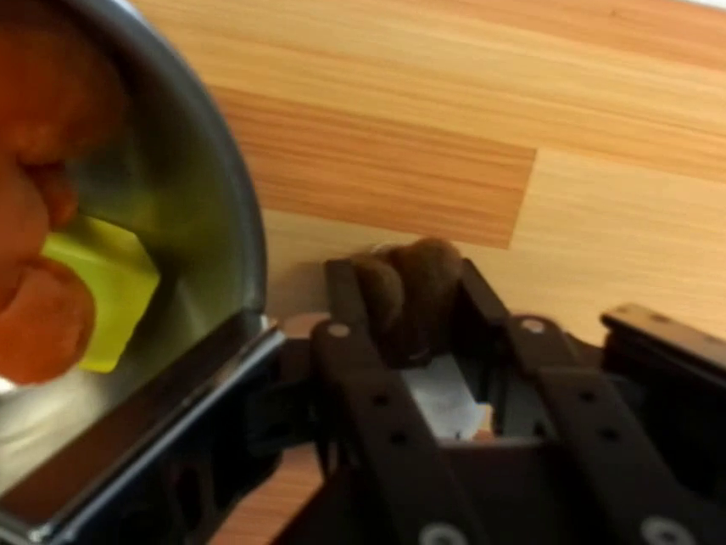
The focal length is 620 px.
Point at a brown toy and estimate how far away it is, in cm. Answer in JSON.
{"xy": [21, 317], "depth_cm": 14.4}
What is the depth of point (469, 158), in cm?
18.0
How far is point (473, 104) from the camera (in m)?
0.176
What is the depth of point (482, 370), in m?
0.130
